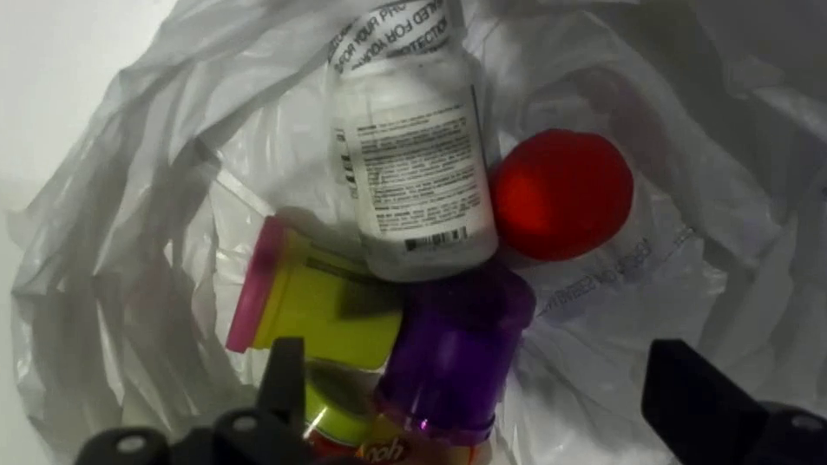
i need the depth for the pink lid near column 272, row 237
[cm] 21.2
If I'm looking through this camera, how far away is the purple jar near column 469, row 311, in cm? 20.7
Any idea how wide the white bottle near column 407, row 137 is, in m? 0.041
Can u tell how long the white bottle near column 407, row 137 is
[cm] 6.5
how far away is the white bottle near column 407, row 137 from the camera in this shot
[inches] 7.0
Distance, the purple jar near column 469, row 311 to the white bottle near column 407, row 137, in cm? 6.2
